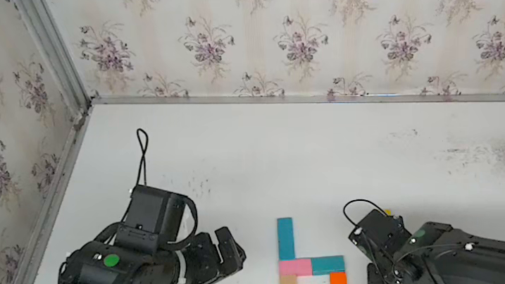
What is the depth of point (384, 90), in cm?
126.1
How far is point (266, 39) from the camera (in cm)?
115.0
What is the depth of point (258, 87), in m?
1.244
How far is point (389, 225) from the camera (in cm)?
74.4
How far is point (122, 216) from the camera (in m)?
0.612
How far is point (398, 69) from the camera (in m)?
1.221
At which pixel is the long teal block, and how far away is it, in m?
(287, 251), 0.969 m
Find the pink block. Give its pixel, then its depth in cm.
(298, 267), 94.2 cm
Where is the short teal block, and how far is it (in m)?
(322, 266), 0.942 m
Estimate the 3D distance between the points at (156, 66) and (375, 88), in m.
0.523
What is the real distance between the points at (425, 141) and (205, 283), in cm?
64.2
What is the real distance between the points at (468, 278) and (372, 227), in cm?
17.2
